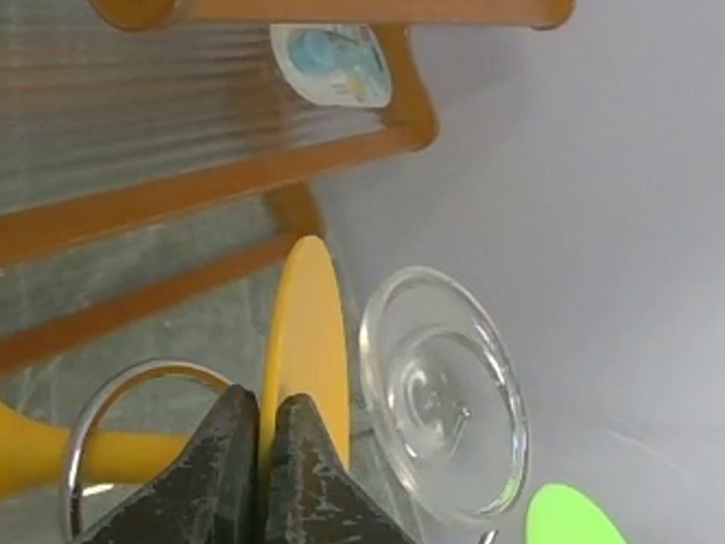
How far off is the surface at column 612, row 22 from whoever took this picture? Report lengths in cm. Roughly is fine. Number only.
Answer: 84
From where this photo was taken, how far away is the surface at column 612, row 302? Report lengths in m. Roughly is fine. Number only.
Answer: 0.85
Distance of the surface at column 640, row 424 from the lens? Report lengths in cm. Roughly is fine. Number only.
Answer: 84
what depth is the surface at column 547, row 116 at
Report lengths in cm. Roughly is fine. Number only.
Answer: 87
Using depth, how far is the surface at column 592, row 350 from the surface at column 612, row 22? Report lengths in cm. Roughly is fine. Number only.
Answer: 29
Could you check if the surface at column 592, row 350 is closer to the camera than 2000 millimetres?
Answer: yep
